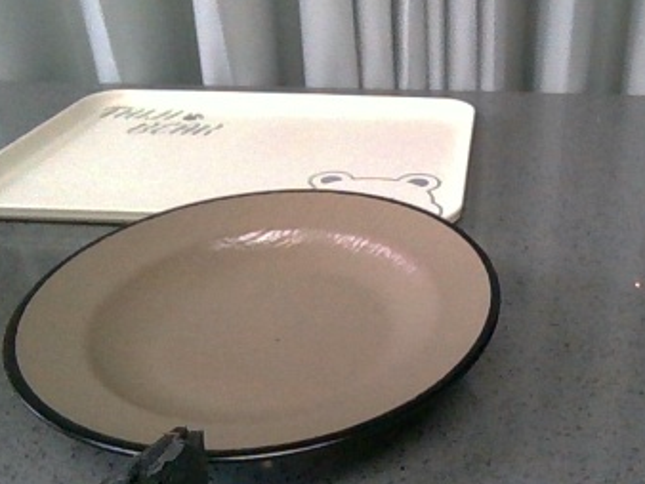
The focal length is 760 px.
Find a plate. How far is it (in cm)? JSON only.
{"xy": [281, 321], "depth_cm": 38.5}
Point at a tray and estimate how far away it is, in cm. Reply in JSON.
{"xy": [128, 153], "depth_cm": 63.1}
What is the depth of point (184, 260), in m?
0.41
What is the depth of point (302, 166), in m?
0.61
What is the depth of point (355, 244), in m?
0.43
